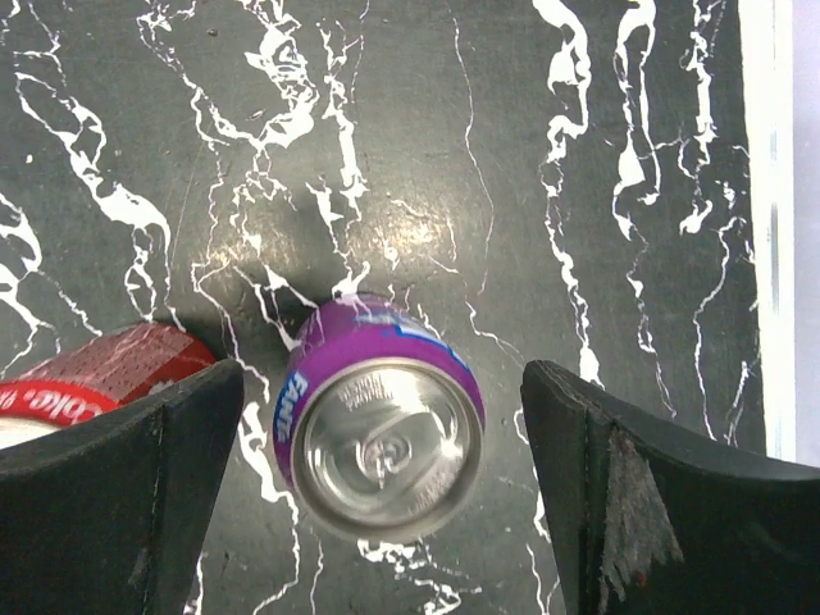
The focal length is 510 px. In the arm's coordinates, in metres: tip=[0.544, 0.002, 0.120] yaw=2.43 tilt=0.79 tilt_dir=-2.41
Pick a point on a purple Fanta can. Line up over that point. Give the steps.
Purple Fanta can: pixel (379, 415)
Where the gripper would land: (383, 369)
Error right in the image ≈ -0.002 m
Error up in the image ≈ -0.010 m
Image right, in the arm's axes = (cos(yaw), sin(yaw)) = (cos(2.43), sin(2.43)) = (-0.757, 0.653)
Image up, in the arm's axes = (-sin(yaw), cos(yaw)) = (-0.653, -0.757)
Move = error right · image right + error up · image up = -0.002 · (-0.757, 0.653) + (-0.010) · (-0.653, -0.757) = (0.008, 0.006) m
Goal = tip + move = (0.544, 0.002) + (0.008, 0.006) = (0.552, 0.008) m
Length of the move = √(0.008² + 0.006²) = 0.010 m
Already lined up (within 0.02 m)? 0.010 < 0.02, so yes
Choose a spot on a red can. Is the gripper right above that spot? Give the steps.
Red can: pixel (132, 364)
Where the gripper would land: (383, 369)
Error right in the image ≈ -0.083 m
Error up in the image ≈ -0.004 m
Image right, in the arm's axes = (cos(yaw), sin(yaw)) = (cos(2.43), sin(2.43)) = (-0.757, 0.653)
Image up, in the arm's axes = (-sin(yaw), cos(yaw)) = (-0.653, -0.757)
Move = error right · image right + error up · image up = -0.083 · (-0.757, 0.653) + (-0.004) · (-0.653, -0.757) = (0.065, -0.051) m
Goal = tip + move = (0.544, 0.002) + (0.065, -0.051) = (0.609, -0.049) m
Length of the move = √(0.065² + (-0.051)²) = 0.083 m
Lined up (within 0.02 m)? 0.083 ≥ 0.02, so no
